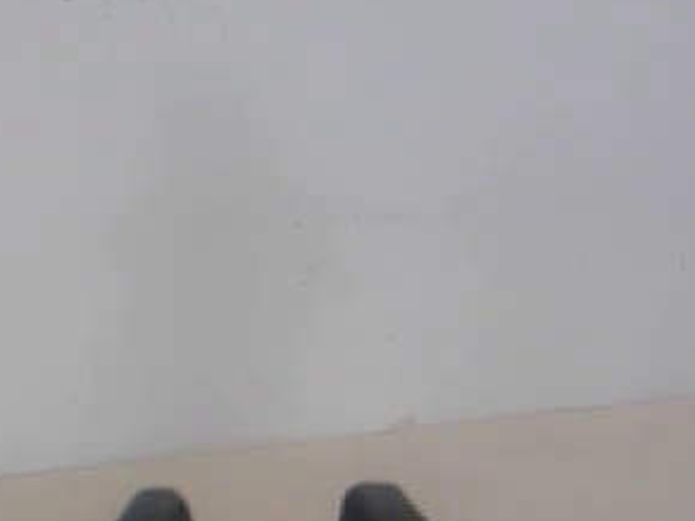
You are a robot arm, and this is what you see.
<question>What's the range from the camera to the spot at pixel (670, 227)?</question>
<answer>84.4 cm.</answer>
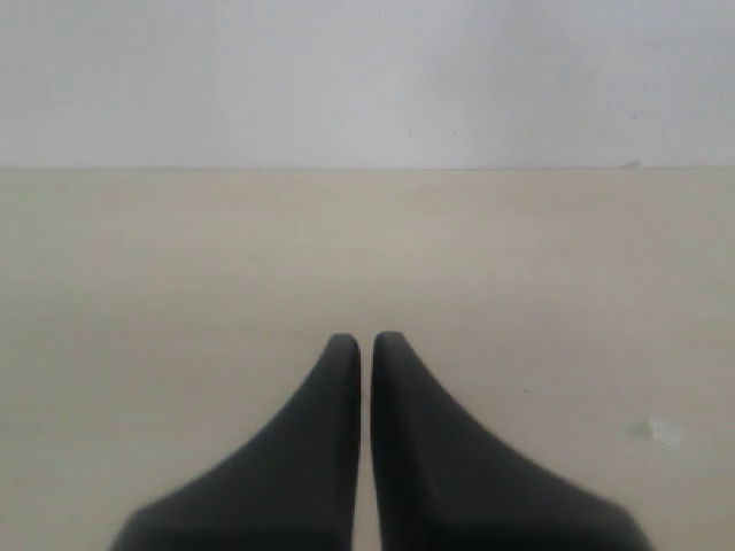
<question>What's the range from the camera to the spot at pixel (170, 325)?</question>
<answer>43.7 cm.</answer>
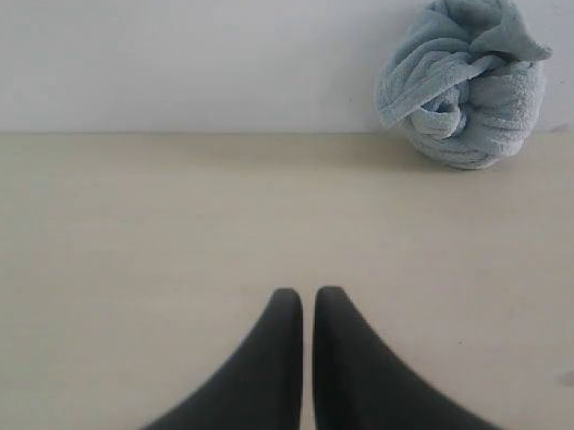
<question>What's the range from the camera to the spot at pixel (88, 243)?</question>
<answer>49.0 cm.</answer>
